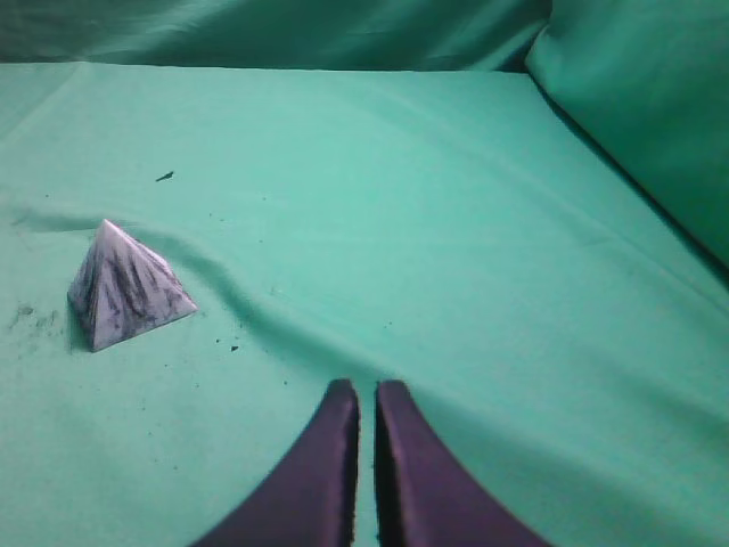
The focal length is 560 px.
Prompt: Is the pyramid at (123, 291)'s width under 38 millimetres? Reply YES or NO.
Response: NO

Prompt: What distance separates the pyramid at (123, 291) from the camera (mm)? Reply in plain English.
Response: The pyramid at (123, 291) appears at a camera distance of 318 millimetres.

